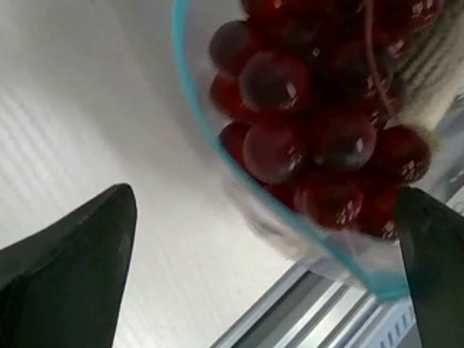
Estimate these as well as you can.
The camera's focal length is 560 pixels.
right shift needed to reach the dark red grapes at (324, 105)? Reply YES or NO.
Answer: YES
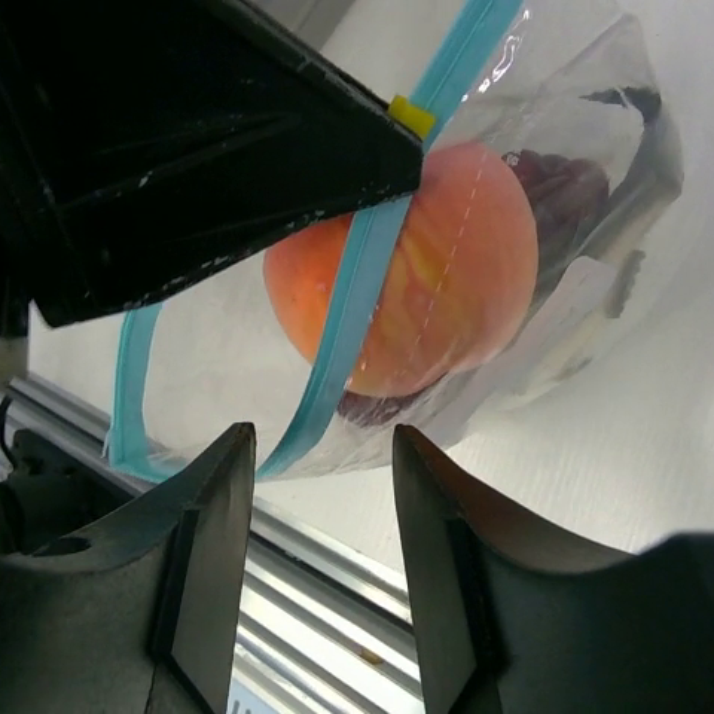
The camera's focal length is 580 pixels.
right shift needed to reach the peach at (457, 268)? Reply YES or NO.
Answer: YES
